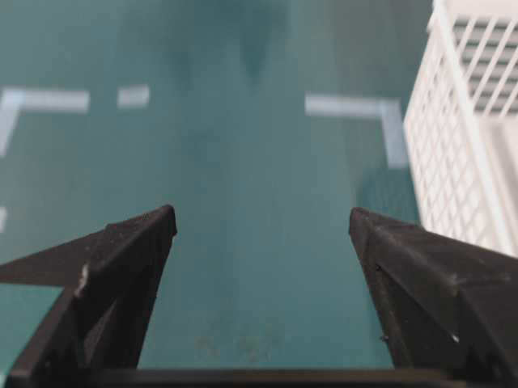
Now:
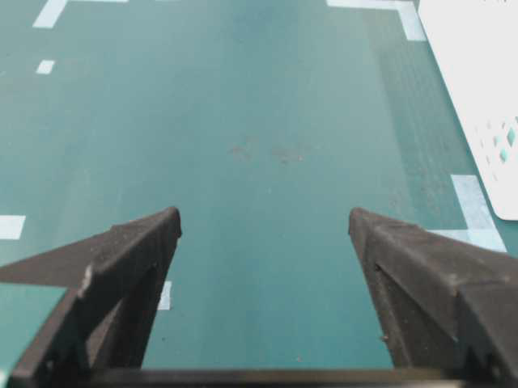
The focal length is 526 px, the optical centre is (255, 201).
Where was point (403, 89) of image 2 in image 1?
hidden
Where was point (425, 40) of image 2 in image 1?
[408, 165]
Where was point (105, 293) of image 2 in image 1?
on the gripper
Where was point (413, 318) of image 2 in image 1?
on the gripper
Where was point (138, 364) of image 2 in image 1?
on the gripper
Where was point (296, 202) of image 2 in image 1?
out of view
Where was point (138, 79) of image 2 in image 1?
hidden
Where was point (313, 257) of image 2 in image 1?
out of view
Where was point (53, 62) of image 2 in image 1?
[8, 214]
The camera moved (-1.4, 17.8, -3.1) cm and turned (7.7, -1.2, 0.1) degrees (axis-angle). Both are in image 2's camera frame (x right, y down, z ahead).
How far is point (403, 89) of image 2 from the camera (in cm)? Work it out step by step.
Match in image 1: hidden, so can't triangulate
Depth by eye ~ 42.8 cm
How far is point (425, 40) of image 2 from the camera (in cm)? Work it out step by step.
Match in image 1: (408, 165)
Lens distortion: small
With the camera's turn undone = (408, 165) rotated by (-7.7, 1.2, -0.1) degrees = (420, 236)
Shift in y = 236 - 40 = 196 px
Pixels from centre = 236 - 201 = 35 px
Depth = (focal length * move down - pixels from centre * move ahead) / shift = (526 * 17.8 - 35 * (-3.1)) / 196 = (9362.8 - (-108.5)) / 196 = 9471.3 / 196 = 48.3 cm
